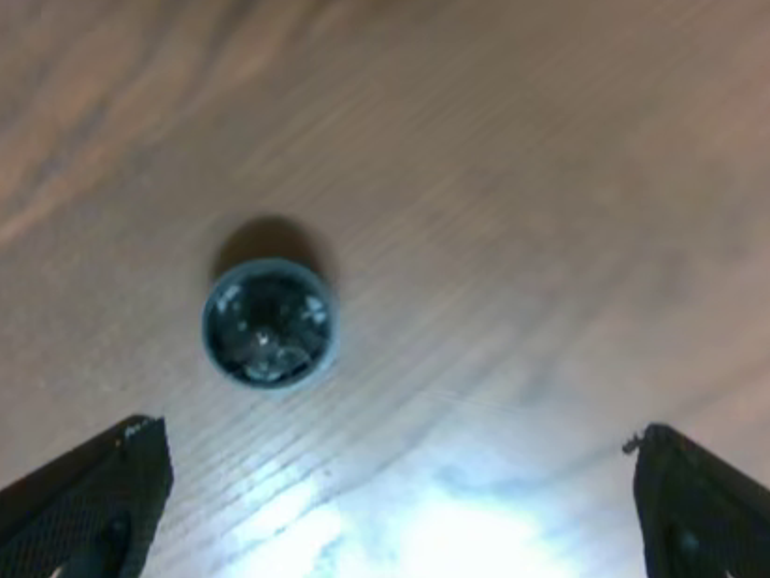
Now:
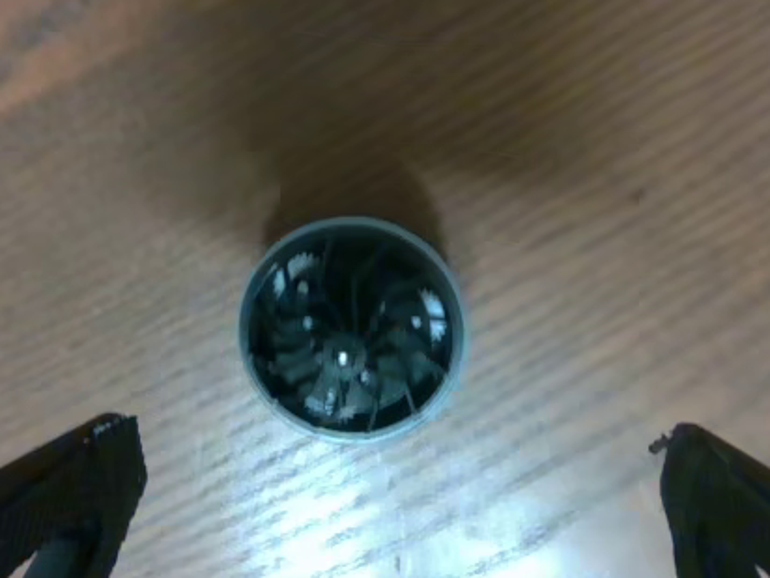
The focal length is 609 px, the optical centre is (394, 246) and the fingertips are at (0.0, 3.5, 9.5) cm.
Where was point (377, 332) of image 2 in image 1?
[283, 323]
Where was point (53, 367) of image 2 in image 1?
[82, 383]
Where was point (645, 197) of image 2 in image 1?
[441, 217]
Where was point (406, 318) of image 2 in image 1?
[299, 313]
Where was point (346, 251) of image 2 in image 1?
[258, 281]
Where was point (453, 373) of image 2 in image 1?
[333, 339]
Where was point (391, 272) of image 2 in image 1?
[287, 289]
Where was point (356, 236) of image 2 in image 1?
[261, 272]
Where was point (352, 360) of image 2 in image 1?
[270, 341]
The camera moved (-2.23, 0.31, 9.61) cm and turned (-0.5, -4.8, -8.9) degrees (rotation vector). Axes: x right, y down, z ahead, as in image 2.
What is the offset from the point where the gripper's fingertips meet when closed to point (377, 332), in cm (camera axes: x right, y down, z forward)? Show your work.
Same point in image 1: (283, 323)
Lens distortion: small
With the camera's turn undone = (283, 323) rotated by (0.5, 4.8, 8.9) degrees = (325, 303)
Parallax in x = 325 - 377 = -52 px
Pixels from centre = 325 - 394 = -69 px
Depth = (focal length × move right - pixels from centre × move ahead) / parallax = (609 × (-2.23) - (-69) × 9.61) / (-52) = (-1358.07 - (-663.09)) / (-52) = -694.98 / (-52) = 13.4 cm
Right of the camera = (x - centre x) × depth / focal length = (377 - 394) × 13.4 / 609 = -0.4 cm
Down from the camera = (y - centre y) × depth / focal length = (332 - 246) × 13.4 / 609 = 1.9 cm
Offset = (right, down, depth) - fingertips = (-0.4, 1.9, 13.4) - (0.0, 3.5, 9.5) = (-0.4, -1.6, 3.9) cm
Between the fingers? no
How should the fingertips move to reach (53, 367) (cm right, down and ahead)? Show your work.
Same point in image 1: (82, 383)
Lens distortion: small
With the camera's turn undone = (82, 383) rotated by (0.5, 4.8, 8.9) degrees = (128, 328)
Parallax in x = 128 - 53 = 75 px
Pixels from centre = 128 - 394 = -266 px
Depth = (focal length × move right - pixels from centre × move ahead) / parallax = (609 × (-2.23) - (-266) × 9.61) / 75 = (-1358.07 - (-2556.26)) / 75 = 1198.19 / 75 = 16.0 cm
Right of the camera = (x - centre x) × depth / focal length = (53 - 394) × 16.0 / 609 = -9.0 cm
Down from the camera = (y - centre y) × depth / focal length = (367 - 246) × 16.0 / 609 = 3.2 cm
Offset = (right, down, depth) - fingertips = (-9.0, 3.2, 16.0) - (0.0, 3.5, 9.5) = (-9.0, -0.3, 6.5) cm
Between the fingers? no
